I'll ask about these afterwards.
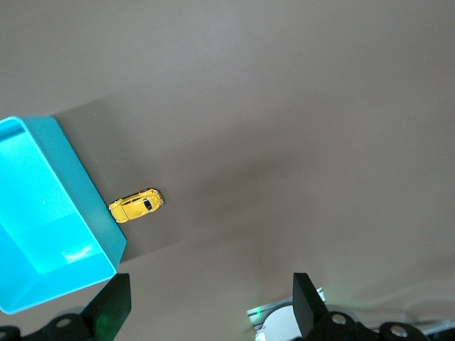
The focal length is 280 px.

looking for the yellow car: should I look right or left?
left
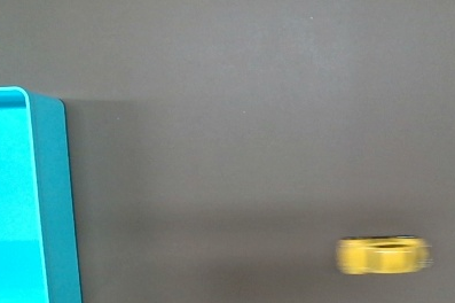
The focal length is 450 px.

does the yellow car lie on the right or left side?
right
